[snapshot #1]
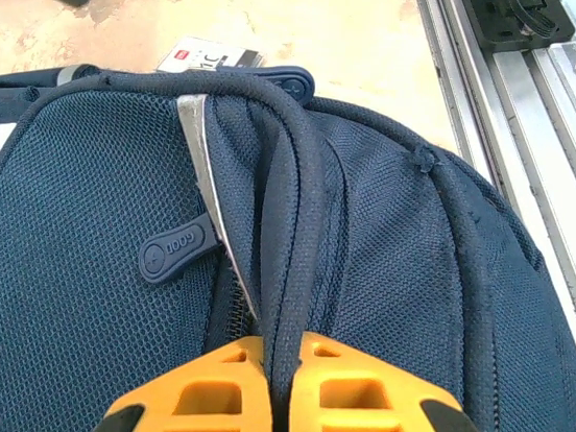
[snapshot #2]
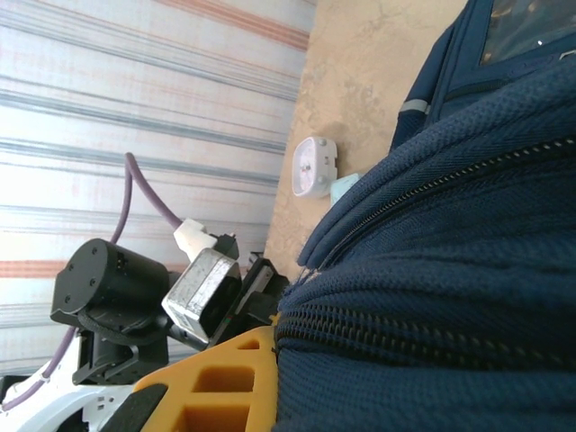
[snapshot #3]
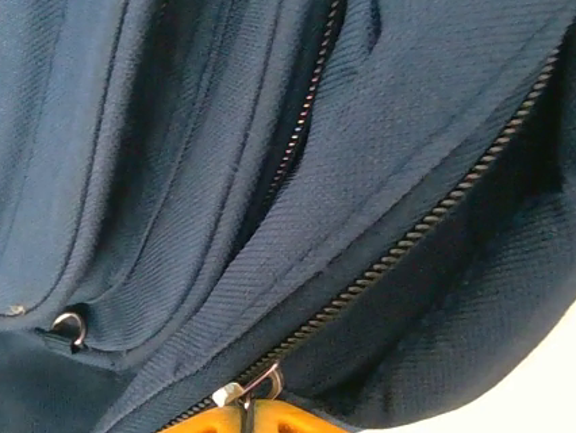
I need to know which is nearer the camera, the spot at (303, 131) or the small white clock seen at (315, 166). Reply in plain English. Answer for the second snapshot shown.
It's the small white clock seen at (315, 166).
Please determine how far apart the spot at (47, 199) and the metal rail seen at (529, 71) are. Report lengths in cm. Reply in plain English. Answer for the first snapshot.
roughly 34.5 centimetres
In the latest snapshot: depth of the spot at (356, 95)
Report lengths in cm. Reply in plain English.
Approximately 8.1 centimetres.
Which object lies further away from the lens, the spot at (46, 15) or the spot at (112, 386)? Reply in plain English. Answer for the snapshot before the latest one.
The spot at (46, 15) is farther.
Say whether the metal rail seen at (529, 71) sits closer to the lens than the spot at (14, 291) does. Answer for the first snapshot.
Nope.
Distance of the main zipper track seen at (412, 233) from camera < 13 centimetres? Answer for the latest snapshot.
Yep.
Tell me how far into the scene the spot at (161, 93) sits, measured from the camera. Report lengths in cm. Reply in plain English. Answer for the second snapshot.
Approximately 64.8 centimetres.
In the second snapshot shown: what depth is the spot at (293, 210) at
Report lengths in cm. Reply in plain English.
About 67.8 centimetres from the camera.
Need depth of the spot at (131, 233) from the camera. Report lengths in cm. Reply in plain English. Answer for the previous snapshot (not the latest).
Approximately 71.0 centimetres.
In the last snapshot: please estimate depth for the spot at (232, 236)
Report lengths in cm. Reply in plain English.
Close to 9.8 centimetres.
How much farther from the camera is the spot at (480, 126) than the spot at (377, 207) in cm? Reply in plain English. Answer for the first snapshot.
It's 19.5 centimetres farther away.
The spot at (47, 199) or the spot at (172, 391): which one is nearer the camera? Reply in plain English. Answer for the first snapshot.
The spot at (172, 391) is the nearer one.
